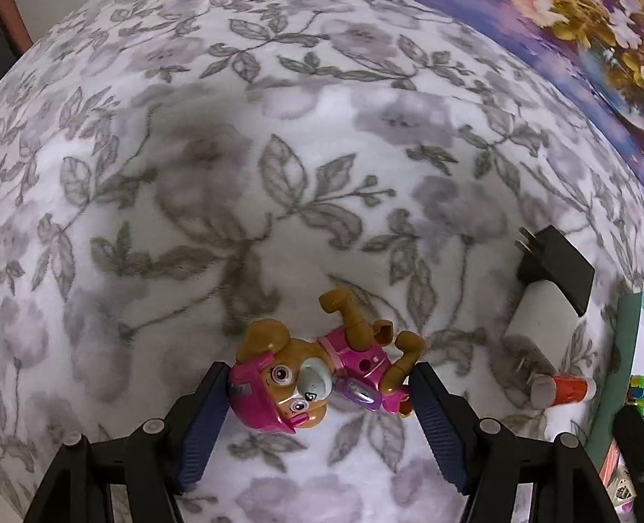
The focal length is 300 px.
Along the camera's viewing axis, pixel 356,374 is 11cm out.
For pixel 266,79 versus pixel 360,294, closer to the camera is pixel 360,294.
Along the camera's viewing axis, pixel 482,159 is 18cm out.
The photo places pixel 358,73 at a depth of 19cm.
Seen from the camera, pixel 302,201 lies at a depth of 16cm.
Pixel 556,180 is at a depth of 19cm.
